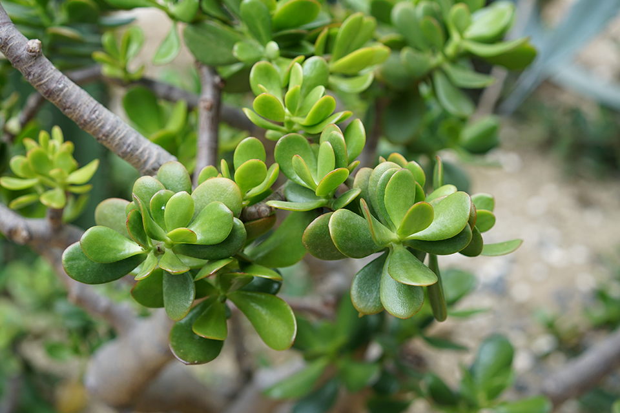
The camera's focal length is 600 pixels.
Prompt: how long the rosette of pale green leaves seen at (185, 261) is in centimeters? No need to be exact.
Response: 11 cm

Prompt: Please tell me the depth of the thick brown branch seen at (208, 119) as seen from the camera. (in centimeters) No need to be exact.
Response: 38 cm

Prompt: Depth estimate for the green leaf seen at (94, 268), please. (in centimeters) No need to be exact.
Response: 29 cm

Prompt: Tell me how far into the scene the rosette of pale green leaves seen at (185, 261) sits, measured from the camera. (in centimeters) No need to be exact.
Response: 30 cm

